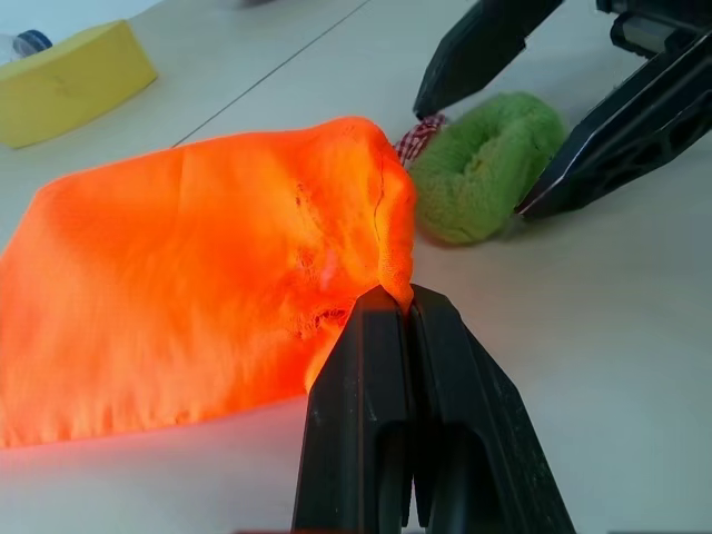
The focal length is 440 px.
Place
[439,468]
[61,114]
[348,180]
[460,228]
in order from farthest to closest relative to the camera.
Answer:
[61,114], [460,228], [348,180], [439,468]

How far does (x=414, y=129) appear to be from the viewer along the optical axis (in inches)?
7.00

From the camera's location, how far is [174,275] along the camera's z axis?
0.139m

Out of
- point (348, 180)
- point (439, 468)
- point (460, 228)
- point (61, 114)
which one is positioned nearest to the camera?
point (439, 468)

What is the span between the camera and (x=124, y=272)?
0.474 ft

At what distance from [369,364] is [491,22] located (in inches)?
6.06

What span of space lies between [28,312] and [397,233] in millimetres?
134

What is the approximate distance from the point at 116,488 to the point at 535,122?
174 mm

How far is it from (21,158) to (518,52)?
0.364 metres

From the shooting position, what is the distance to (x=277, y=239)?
0.427 ft

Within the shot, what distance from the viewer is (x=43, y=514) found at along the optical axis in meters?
0.126

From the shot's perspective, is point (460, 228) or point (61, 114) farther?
point (61, 114)

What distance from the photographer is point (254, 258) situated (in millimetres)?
132

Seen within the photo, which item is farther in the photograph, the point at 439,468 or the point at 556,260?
the point at 556,260

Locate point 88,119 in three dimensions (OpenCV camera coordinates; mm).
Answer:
(-220, -122, 358)

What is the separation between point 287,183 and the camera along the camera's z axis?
0.131 metres

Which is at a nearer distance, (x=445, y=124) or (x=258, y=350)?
(x=258, y=350)

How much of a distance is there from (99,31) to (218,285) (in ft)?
1.115

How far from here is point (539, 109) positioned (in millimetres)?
149

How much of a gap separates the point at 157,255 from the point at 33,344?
52 millimetres

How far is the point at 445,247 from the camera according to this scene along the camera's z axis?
156 millimetres

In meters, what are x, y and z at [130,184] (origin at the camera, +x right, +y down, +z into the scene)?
(-0.082, -0.031, 0.160)

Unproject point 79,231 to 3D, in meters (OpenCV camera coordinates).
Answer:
(-0.097, -0.013, 0.152)
